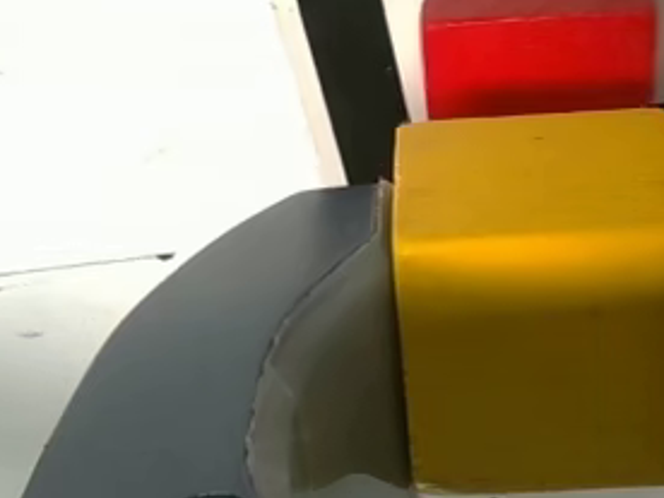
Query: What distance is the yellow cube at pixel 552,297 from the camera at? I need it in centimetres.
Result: 10.3 cm
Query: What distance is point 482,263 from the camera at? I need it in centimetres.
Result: 10.3 cm
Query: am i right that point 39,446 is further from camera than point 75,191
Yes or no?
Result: yes
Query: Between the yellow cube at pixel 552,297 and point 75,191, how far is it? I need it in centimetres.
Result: 16.3 cm
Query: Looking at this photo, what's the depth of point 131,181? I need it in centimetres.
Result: 23.5 cm
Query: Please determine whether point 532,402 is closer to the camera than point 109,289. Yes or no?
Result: yes
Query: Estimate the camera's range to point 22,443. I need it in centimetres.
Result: 29.8 cm
